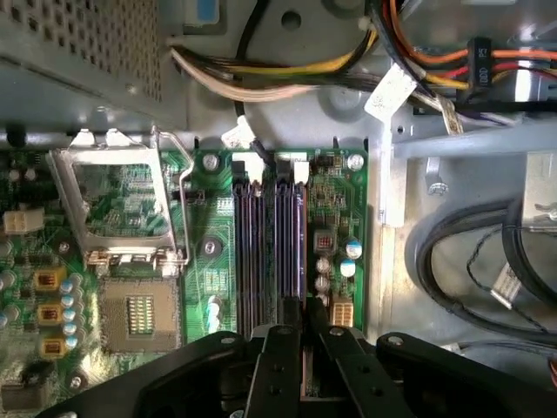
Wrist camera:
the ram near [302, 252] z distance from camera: 16.5 cm
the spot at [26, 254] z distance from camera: 17.5 cm
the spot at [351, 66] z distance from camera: 16.2 cm
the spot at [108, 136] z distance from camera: 14.2 cm
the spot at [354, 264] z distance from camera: 17.3 cm
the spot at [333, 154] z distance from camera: 17.2 cm
